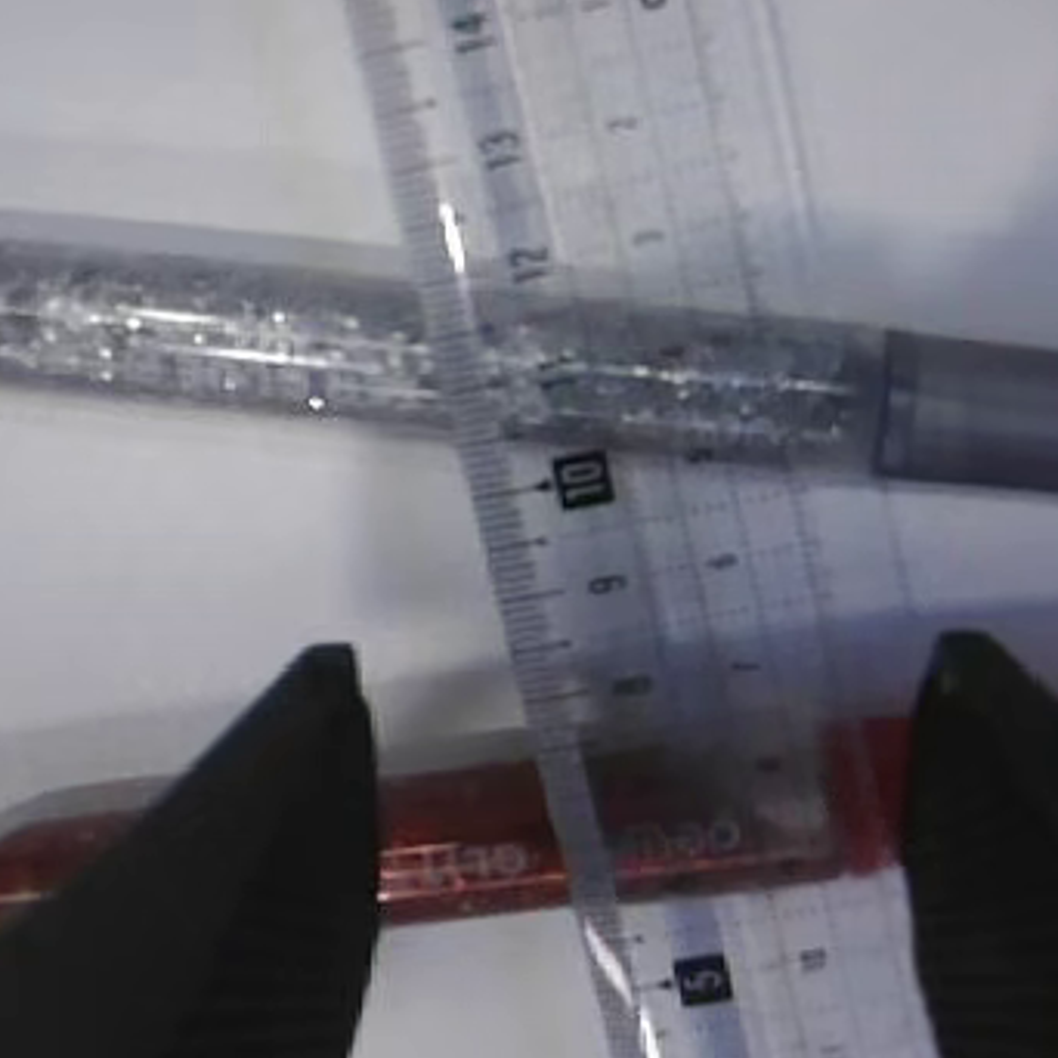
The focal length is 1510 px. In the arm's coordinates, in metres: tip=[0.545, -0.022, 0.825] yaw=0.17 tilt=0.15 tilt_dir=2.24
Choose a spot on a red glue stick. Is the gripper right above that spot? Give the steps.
Red glue stick: pixel (490, 839)
Spot straight below the gripper: (642, 569)
Offset right in the image ≈ -0.014 m
Offset up in the image ≈ -0.026 m
Image right, in the arm's axes = (cos(yaw), sin(yaw)) = (cos(0.17), sin(0.17)) = (0.986, 0.169)
Image up, in the arm's axes = (-sin(yaw), cos(yaw)) = (-0.169, 0.986)
Move = offset right × image right + offset up × image up = -0.014 × (0.986, 0.169) + (-0.026) × (-0.169, 0.986) = (-0.009, -0.028) m
New position = tip + move = (0.545, -0.022) + (-0.009, -0.028) = (0.536, -0.050) m
Length of the move = √((-0.009)² + (-0.028)²) = 0.029 m
Lined up (within 0.02 m)? 0.029 ≥ 0.02, so no
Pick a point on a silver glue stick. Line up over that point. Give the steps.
Silver glue stick: pixel (521, 363)
Spot straight below the gripper: (642, 569)
Offset right in the image ≈ -0.011 m
Offset up in the image ≈ 0.020 m
Image right, in the arm's axes = (cos(yaw), sin(yaw)) = (cos(0.17), sin(0.17)) = (0.986, 0.169)
Image up, in the arm's axes = (-sin(yaw), cos(yaw)) = (-0.169, 0.986)
Move = offset right × image right + offset up × image up = -0.011 × (0.986, 0.169) + 0.020 × (-0.169, 0.986) = (-0.014, 0.018) m
New position = tip + move = (0.545, -0.022) + (-0.014, 0.018) = (0.531, -0.004) m
Length of the move = √((-0.014)² + 0.018²) = 0.023 m
Lined up already (within 0.02 m)? 0.023 ≥ 0.02, so no
